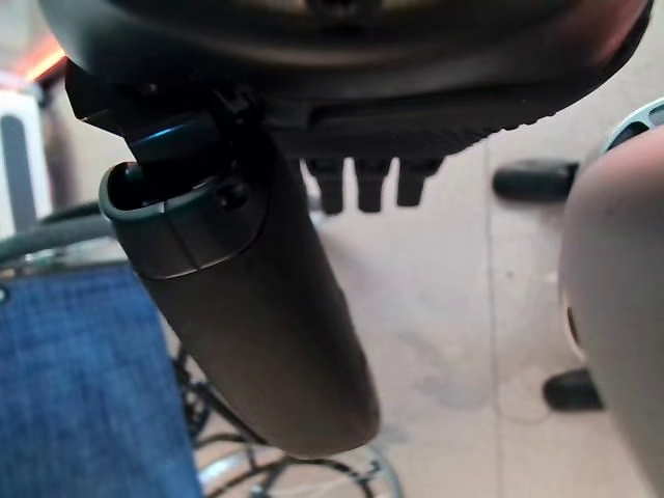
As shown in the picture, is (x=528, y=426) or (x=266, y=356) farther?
(x=528, y=426)

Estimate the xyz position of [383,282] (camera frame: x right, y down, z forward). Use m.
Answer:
(0.110, 0.048, 0.665)

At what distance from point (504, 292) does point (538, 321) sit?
0.078m

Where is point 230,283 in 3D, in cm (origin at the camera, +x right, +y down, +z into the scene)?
(-2.0, 0.5, 6.2)

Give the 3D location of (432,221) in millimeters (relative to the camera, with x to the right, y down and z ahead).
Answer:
(198, -76, 621)

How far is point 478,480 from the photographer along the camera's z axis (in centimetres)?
65.3

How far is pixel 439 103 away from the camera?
0.177 feet

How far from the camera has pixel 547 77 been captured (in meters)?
0.051

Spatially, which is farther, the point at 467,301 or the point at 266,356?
the point at 467,301

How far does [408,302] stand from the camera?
0.653 meters

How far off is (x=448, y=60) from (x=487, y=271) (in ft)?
2.037

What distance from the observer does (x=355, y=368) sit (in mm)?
82

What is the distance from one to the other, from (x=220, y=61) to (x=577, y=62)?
5.5 cm

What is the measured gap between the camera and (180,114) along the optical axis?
5.3 centimetres

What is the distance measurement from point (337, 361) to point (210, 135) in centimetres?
5.6

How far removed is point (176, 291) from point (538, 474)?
81.9cm

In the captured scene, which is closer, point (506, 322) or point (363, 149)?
point (363, 149)

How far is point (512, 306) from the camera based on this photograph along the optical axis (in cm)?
59.2

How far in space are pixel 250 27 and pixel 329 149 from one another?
3.5 centimetres

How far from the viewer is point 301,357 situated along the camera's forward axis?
0.073 m

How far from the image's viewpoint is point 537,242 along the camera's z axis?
1.871 feet
